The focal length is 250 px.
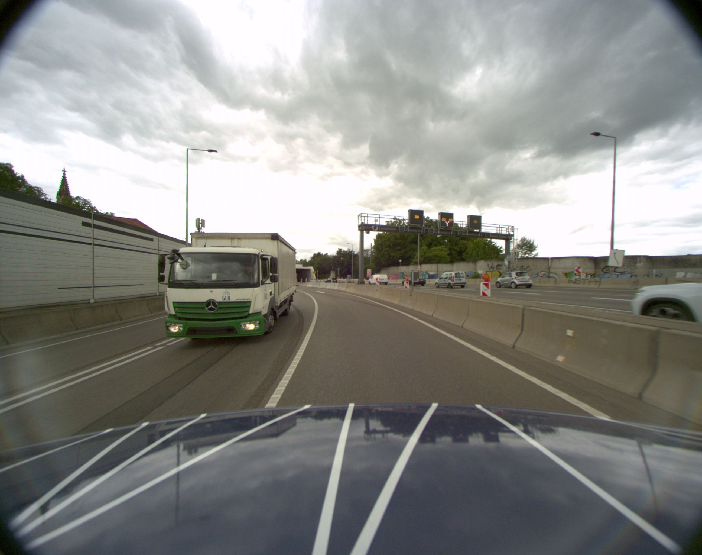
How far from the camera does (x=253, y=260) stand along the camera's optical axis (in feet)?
20.2

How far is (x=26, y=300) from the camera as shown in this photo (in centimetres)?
891

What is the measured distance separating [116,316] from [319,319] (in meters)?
9.33

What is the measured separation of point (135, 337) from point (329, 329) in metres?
6.57

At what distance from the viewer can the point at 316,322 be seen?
9521 mm

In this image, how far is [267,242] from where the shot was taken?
7534 mm

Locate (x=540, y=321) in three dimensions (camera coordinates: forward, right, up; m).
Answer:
(4.27, 3.26, -0.71)

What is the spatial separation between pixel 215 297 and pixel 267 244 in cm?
243

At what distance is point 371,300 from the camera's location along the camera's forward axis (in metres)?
17.0

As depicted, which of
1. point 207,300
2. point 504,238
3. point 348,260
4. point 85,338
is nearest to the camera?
point 207,300

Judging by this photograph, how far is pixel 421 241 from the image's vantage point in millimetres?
57094

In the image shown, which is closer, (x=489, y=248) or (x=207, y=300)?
(x=207, y=300)

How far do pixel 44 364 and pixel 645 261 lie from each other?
47.5 metres

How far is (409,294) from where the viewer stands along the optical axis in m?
11.5

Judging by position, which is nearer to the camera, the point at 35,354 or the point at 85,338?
the point at 35,354

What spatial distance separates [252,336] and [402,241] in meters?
66.5

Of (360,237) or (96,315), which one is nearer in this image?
(96,315)

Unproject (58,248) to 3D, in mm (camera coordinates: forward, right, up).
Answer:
(9936, -11860, 1286)

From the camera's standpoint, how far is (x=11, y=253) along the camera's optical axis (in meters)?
8.45

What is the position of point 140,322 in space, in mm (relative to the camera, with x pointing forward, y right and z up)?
(11425, -9799, -1949)

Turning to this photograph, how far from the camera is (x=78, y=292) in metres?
10.8

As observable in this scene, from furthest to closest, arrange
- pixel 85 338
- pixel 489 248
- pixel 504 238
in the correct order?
1. pixel 489 248
2. pixel 504 238
3. pixel 85 338

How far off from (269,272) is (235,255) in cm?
93
